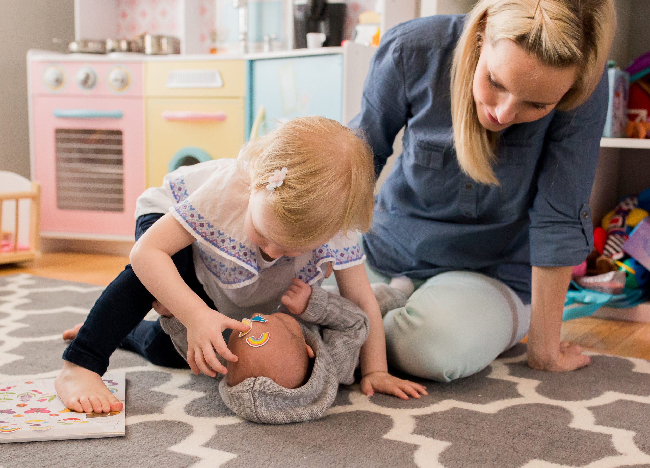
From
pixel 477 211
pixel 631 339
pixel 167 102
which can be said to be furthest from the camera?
pixel 167 102

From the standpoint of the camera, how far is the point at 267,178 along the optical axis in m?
0.78

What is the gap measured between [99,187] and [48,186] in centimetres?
21

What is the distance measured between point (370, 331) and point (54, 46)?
244 centimetres

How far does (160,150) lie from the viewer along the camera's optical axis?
2.20 m

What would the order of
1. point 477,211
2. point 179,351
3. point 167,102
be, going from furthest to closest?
1. point 167,102
2. point 477,211
3. point 179,351

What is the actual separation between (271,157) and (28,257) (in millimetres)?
1559

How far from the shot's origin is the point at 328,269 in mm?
1015

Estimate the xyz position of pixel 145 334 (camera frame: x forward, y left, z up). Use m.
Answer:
(1.06, 0.32, -0.18)

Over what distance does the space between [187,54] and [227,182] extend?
1.76 meters

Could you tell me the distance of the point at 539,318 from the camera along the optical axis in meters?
1.03

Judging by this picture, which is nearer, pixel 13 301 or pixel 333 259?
pixel 333 259

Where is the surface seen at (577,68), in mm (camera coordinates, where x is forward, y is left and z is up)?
(820, -349, 228)

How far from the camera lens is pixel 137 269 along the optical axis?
82 cm

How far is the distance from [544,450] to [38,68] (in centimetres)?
224

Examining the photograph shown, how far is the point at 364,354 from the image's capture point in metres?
0.98

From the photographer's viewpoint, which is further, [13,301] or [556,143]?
[13,301]

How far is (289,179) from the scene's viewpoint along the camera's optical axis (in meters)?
0.76

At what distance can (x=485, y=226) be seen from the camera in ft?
3.64

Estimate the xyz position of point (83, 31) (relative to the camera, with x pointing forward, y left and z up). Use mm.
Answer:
(2590, 1058, 884)

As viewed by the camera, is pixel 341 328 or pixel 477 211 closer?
pixel 341 328

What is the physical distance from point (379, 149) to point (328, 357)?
1.46 feet

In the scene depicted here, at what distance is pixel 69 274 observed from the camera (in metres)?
1.91
